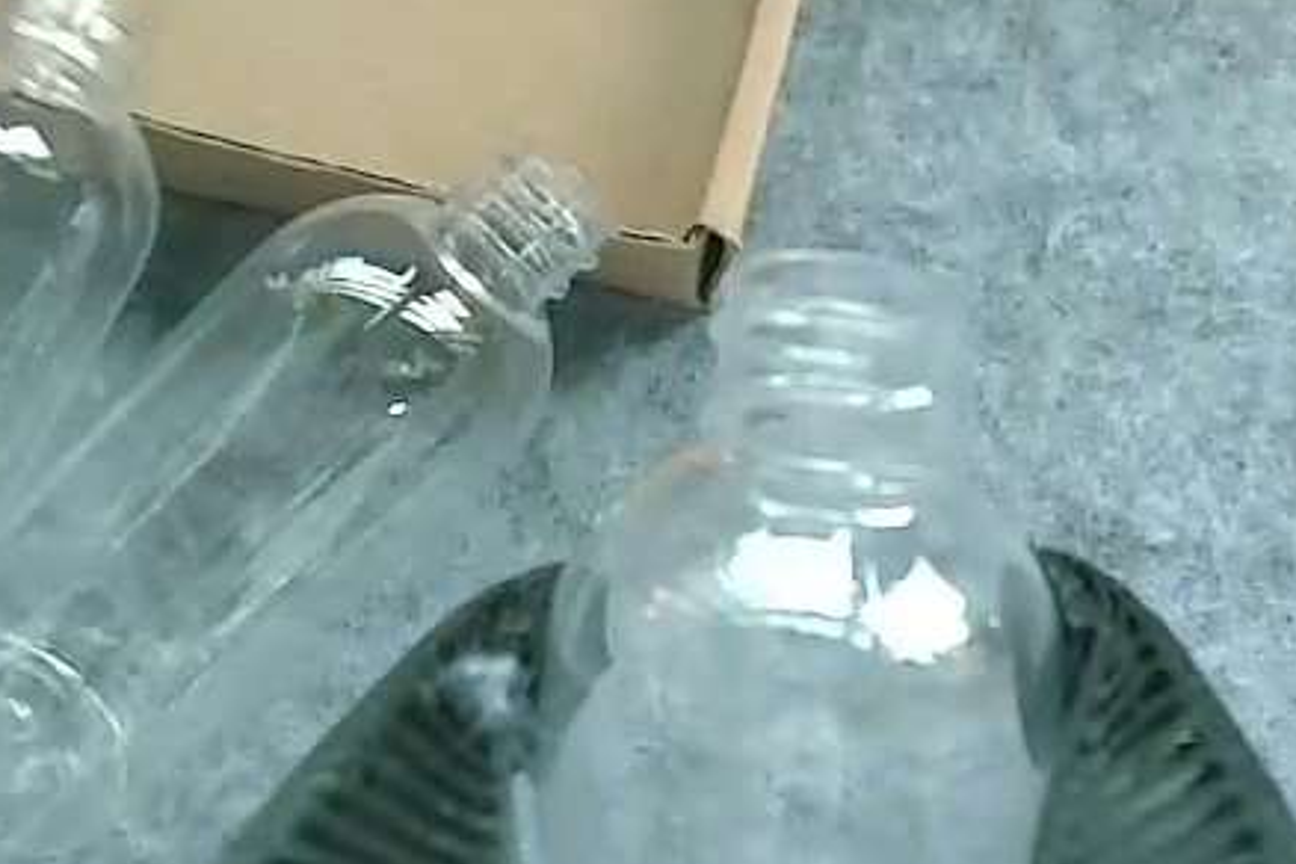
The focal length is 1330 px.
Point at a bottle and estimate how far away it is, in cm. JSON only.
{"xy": [436, 282], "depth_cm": 16.8}
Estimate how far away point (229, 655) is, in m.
0.200
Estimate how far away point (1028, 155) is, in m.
0.235
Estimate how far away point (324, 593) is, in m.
0.204
